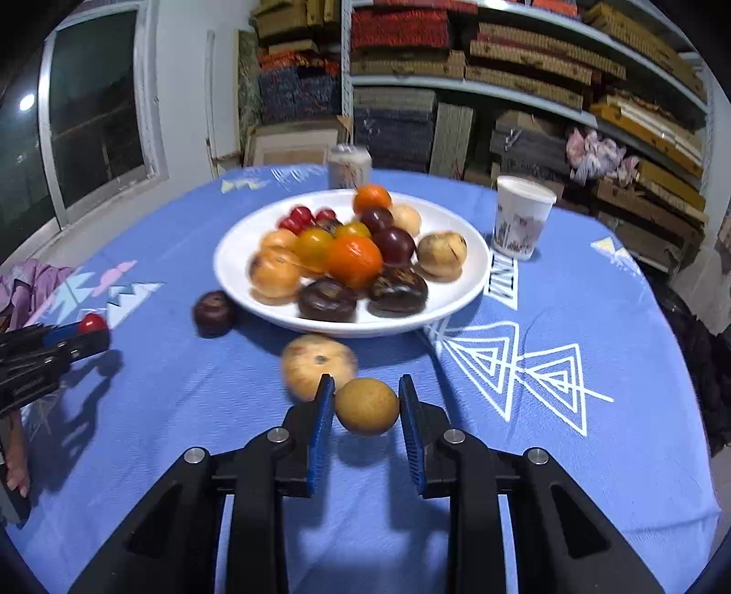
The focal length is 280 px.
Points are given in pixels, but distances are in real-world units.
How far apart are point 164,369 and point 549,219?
1.866 feet

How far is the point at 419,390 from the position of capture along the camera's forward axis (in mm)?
171

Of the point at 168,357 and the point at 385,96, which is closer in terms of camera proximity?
the point at 168,357

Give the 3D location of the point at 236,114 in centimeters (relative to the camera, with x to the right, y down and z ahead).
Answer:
(-74.5, -113.2, 118.9)

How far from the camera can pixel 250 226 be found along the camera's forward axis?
0.281 metres

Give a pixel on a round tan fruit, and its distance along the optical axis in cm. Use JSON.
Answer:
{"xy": [367, 405], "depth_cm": 10.9}

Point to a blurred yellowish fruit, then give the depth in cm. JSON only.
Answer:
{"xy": [318, 363], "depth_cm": 15.1}

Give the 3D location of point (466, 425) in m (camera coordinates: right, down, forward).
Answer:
(0.059, 0.066, 0.149)

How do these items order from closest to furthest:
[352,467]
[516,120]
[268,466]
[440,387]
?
1. [268,466]
2. [352,467]
3. [440,387]
4. [516,120]

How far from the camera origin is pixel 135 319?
215 millimetres

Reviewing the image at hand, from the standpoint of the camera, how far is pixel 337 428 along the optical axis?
0.151 meters

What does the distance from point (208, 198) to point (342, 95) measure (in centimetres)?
105.5

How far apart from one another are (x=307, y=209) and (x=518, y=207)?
0.235m

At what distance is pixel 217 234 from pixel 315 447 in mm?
362

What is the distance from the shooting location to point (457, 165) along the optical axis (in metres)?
1.138

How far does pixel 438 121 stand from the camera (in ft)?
3.401

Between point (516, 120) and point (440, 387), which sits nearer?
point (440, 387)

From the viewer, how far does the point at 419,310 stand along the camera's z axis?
8.24 inches

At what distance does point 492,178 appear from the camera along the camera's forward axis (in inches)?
42.27

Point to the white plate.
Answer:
[471, 283]
